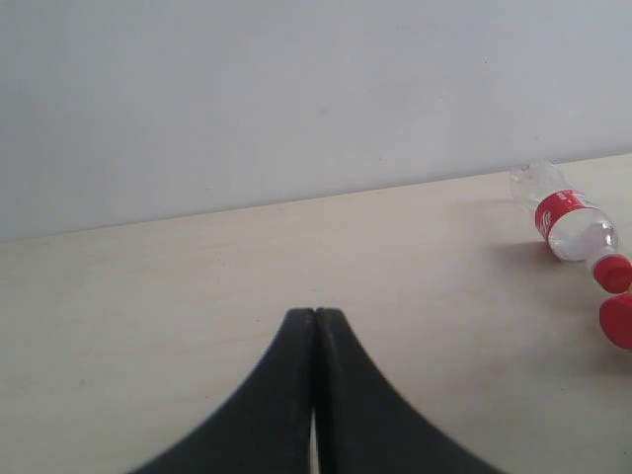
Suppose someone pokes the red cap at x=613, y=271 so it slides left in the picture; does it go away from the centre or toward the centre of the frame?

toward the centre

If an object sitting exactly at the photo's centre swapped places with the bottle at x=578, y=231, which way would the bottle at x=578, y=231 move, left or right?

left

